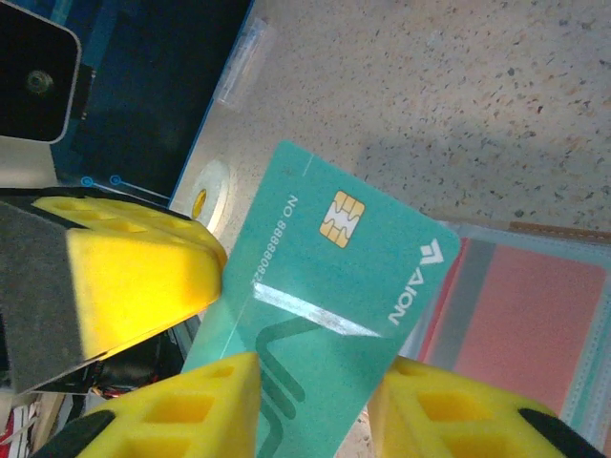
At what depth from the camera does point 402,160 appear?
0.221 metres

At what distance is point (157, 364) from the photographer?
0.402m

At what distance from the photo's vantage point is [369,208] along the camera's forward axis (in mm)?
81

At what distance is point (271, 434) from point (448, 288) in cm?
10.1

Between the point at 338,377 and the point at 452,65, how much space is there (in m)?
0.196

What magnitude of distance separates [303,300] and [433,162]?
0.143 meters

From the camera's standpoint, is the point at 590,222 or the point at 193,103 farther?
the point at 193,103

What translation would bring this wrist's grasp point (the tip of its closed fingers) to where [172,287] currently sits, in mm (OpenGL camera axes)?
(-38, 20, -8)

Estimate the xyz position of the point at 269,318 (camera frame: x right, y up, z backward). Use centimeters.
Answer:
(-0.9, -2.2, -9.4)

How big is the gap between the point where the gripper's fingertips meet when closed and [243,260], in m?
0.034

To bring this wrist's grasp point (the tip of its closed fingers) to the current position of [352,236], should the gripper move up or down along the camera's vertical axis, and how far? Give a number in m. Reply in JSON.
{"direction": "up", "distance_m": 0.034}

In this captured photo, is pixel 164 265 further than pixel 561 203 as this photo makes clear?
No

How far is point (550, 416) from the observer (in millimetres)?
61

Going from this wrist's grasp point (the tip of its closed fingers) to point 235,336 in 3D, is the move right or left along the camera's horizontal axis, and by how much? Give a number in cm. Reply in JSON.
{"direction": "left", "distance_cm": 2.1}

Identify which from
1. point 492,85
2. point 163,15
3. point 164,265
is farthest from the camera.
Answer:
point 163,15

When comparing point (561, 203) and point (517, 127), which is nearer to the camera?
point (561, 203)

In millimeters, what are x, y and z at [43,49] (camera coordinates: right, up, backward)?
(-92, 64, -129)

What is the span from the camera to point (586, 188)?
139 mm

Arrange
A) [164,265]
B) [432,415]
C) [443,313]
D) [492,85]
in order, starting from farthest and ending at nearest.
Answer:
[492,85], [443,313], [164,265], [432,415]

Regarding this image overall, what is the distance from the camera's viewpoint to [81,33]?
561 mm

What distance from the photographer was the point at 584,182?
5.51 inches

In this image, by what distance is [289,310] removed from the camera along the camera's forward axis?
0.299ft

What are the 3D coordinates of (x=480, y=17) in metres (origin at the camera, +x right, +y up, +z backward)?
(0.097, 0.120, -0.206)

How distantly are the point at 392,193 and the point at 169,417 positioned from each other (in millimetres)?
178

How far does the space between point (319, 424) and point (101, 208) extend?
0.096m

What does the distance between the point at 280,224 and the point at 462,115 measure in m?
0.147

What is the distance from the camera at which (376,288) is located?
0.079m
